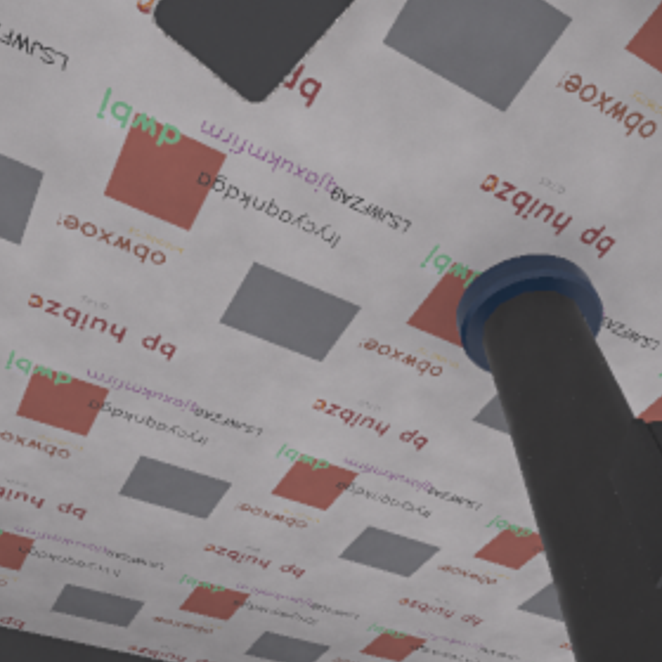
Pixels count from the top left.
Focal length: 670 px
which of the point at 471,370 and the point at 516,547 does the camera see from farther away
the point at 516,547
Need to know the nearer one: the point at 426,171 or the point at 384,370.
the point at 426,171
How far is the point at 8,563 from me, looking through this camera? (in metres)
0.615m
What distance is the point at 199,291 from the camera at? (in metres)
0.423m
Does the point at 147,154 fall at a range of less than 0.2m from the camera?
no
The point at 516,547 is how far from the point at 471,370? (in metres)
0.232m
